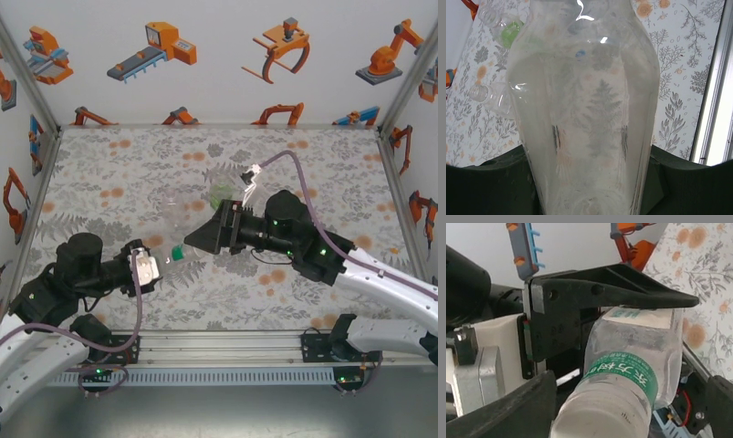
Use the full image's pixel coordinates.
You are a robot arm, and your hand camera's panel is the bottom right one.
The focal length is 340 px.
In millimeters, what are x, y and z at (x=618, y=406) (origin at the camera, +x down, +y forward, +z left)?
(31, 138, -12)

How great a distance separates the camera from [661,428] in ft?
1.817

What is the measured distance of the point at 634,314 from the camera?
0.205 m

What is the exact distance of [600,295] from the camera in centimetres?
21.2

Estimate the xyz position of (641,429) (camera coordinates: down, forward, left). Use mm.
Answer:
(41, 137, -21)

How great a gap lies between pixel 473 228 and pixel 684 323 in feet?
1.376

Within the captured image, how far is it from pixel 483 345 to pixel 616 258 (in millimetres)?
600

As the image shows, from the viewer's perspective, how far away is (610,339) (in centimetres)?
19.3

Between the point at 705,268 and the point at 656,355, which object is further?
the point at 705,268

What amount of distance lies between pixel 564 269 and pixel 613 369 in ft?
1.932

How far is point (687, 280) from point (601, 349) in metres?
0.428

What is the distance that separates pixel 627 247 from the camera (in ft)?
2.438

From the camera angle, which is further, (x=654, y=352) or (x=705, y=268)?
(x=705, y=268)

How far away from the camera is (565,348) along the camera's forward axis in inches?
8.59

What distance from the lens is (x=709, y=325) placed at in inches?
19.92

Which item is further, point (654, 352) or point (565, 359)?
point (565, 359)

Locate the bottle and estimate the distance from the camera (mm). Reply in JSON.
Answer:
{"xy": [632, 347], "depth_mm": 188}

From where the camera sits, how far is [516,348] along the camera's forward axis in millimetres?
209
